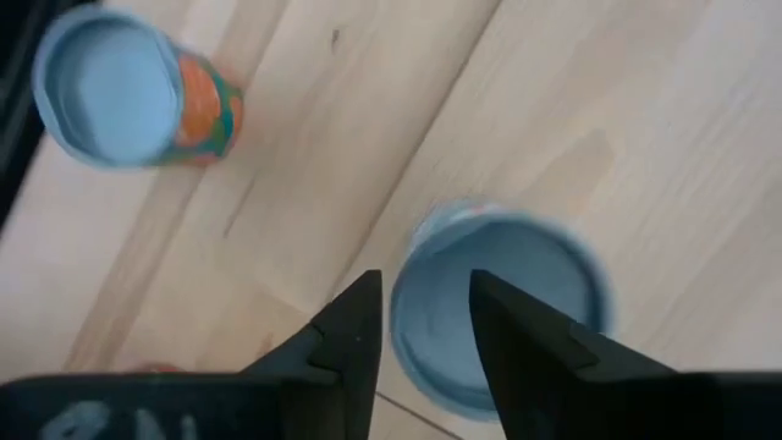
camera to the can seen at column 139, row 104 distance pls 163 millimetres
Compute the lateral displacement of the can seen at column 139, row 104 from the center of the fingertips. Left by 114 millimetres
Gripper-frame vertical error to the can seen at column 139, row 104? Up by 43 millimetres
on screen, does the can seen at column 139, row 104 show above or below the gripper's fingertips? Above
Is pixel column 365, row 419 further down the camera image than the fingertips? Yes
